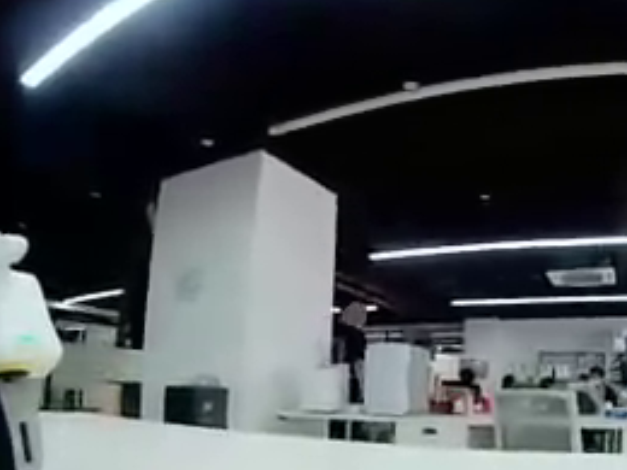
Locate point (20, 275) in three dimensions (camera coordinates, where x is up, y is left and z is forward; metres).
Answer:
(-0.013, 0.161, 0.246)

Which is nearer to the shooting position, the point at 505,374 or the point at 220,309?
the point at 220,309

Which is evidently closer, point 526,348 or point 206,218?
point 206,218

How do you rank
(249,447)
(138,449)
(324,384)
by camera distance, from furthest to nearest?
(324,384)
(249,447)
(138,449)

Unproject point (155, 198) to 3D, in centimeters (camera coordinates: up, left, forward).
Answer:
(38.0, 144.8, 456.4)

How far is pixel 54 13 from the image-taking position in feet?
7.847

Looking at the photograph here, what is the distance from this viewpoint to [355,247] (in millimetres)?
5745

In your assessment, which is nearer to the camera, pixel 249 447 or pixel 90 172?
pixel 249 447

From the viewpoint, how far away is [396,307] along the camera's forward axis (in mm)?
5667

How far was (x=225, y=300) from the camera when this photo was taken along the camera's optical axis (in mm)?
3478

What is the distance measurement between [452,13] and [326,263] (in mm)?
2347

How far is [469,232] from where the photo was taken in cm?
517.1

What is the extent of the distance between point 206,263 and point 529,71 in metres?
2.528

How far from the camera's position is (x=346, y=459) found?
35.92 inches

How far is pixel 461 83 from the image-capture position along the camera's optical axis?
2.895m

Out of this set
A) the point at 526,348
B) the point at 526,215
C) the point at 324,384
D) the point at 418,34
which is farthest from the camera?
the point at 526,348

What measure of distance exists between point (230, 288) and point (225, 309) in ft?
0.504

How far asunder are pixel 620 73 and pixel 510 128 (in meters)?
1.063

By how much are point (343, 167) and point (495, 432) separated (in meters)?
2.584

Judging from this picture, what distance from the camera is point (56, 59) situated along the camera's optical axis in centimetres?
250.8

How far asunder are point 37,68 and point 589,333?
569.3 cm

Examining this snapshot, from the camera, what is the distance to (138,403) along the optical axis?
374.6cm

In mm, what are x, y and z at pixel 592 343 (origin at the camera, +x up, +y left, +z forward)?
(-1093, -3126, 5014)
